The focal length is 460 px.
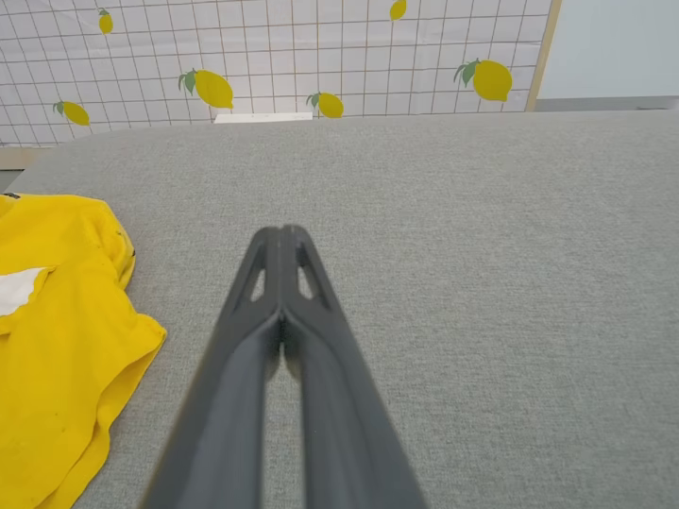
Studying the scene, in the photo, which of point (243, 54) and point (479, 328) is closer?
point (479, 328)

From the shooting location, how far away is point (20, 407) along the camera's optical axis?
0.208 metres

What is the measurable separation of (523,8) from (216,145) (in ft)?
2.367

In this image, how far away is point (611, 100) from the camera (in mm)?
1204

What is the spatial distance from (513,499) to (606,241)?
190mm

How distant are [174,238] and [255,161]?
0.119m

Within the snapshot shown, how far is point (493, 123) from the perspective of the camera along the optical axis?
480 mm

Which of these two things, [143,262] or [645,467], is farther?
[143,262]

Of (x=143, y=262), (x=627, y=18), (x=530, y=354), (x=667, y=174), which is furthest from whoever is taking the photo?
(x=627, y=18)

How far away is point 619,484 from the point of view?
0.229m

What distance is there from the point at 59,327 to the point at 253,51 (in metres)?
0.783

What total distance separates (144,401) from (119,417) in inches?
0.56

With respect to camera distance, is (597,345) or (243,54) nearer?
(597,345)

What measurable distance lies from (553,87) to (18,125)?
1286mm

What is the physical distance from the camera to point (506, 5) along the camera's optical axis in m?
0.858

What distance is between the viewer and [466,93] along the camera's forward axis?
97.4 cm

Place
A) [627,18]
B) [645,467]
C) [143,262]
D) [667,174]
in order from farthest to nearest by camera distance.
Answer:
1. [627,18]
2. [667,174]
3. [143,262]
4. [645,467]

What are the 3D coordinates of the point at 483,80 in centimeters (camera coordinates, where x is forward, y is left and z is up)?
(95.6, -29.1, 35.8)

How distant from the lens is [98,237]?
0.903ft

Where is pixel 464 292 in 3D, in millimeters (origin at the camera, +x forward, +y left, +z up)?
(296, -74, -21)

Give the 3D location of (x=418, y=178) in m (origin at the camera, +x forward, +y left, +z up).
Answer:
(0.386, -0.064, 0.064)

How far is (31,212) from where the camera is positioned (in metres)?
0.296

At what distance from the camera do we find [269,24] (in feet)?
2.760
